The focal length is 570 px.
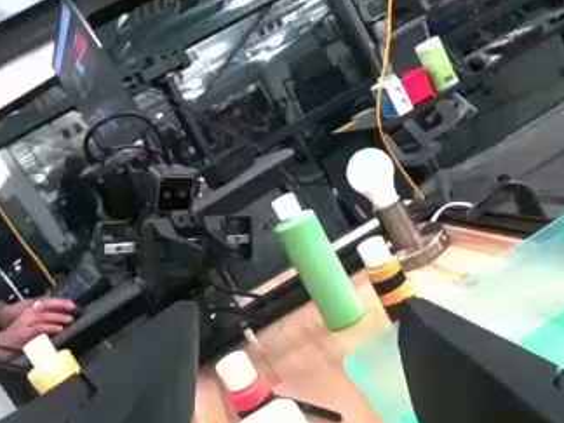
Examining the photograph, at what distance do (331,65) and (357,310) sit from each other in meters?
3.032

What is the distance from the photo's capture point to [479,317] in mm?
453

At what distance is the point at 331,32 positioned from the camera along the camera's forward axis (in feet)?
11.396

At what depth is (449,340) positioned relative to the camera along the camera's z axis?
3.37 inches

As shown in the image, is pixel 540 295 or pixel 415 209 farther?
pixel 415 209

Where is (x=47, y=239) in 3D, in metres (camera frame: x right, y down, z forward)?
(-1.402, 0.167, 3.295)

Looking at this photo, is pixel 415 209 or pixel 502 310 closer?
pixel 502 310

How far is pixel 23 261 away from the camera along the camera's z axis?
3.266 m

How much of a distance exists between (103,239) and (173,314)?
49.6cm

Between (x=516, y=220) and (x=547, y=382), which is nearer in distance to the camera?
(x=547, y=382)

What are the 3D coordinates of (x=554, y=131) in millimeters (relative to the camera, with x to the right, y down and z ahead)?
(1648, -484, 3502)

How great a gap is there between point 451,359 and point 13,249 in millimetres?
3562

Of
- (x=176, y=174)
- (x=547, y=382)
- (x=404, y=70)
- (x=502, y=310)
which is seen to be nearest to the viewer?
(x=547, y=382)

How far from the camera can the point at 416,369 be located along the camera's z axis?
0.317 feet

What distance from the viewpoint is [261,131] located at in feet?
11.336

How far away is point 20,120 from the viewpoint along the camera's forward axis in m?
3.188

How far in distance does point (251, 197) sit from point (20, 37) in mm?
2475

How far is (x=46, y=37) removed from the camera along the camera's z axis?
3159 millimetres

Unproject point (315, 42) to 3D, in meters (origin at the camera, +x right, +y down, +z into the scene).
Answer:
(0.203, -1.026, 3.466)

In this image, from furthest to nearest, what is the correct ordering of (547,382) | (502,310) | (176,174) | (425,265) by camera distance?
(425,265)
(176,174)
(502,310)
(547,382)

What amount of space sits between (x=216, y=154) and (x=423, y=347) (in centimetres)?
134.8

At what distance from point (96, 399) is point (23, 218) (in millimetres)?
3528

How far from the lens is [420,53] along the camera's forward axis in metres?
2.572
